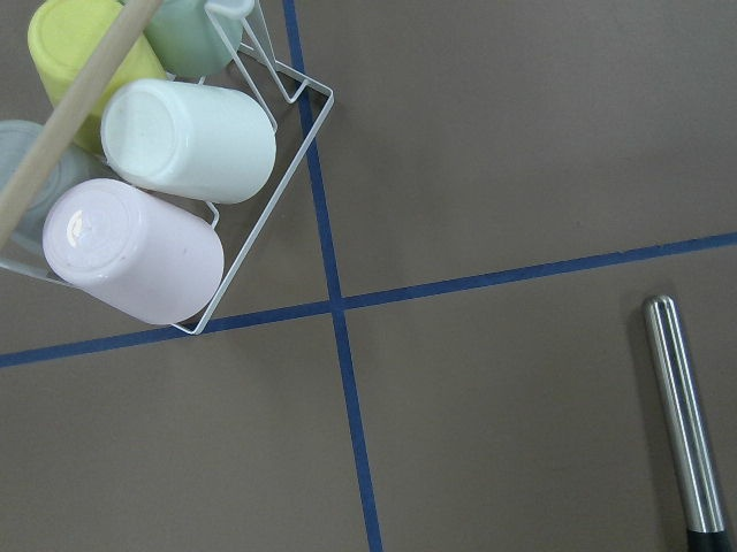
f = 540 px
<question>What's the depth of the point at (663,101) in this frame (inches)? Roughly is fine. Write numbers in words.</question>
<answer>Eighteen inches.</answer>
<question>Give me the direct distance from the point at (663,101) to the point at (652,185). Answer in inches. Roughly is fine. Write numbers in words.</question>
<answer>Three inches.</answer>
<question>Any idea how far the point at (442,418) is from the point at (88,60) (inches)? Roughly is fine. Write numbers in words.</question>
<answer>Thirteen inches.</answer>
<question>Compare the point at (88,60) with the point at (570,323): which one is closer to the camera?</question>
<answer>The point at (88,60).</answer>
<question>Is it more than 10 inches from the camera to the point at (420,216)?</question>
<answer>Yes.</answer>
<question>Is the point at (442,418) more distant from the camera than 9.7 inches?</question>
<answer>Yes.</answer>
